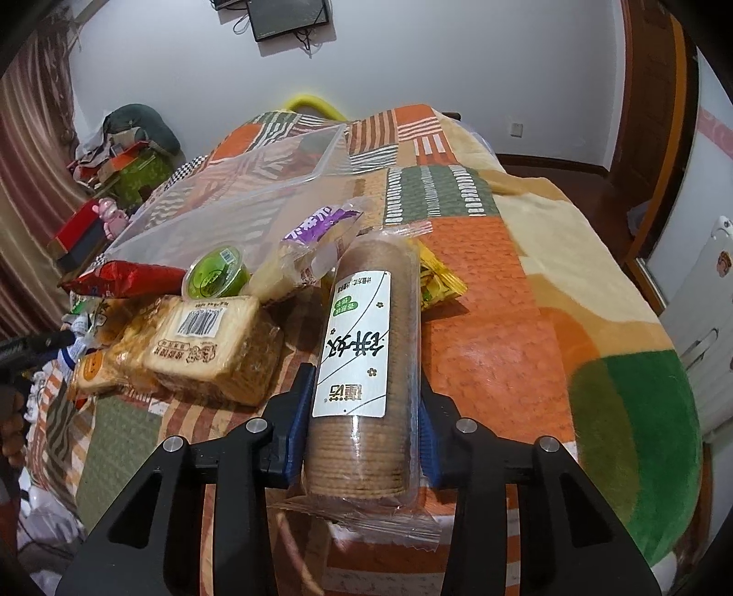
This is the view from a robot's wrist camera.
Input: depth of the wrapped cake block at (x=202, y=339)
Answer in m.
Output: 0.140 metres, roughly.
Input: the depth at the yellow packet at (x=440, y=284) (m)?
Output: It's 0.146 metres away.
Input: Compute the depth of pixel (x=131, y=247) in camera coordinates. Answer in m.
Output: 0.205 metres from the camera.
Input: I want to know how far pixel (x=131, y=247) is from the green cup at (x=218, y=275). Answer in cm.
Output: Roughly 12.6 centimetres.
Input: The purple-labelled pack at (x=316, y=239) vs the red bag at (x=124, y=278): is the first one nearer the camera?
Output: Yes.
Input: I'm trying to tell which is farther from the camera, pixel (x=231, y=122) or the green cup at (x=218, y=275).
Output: Pixel (x=231, y=122).
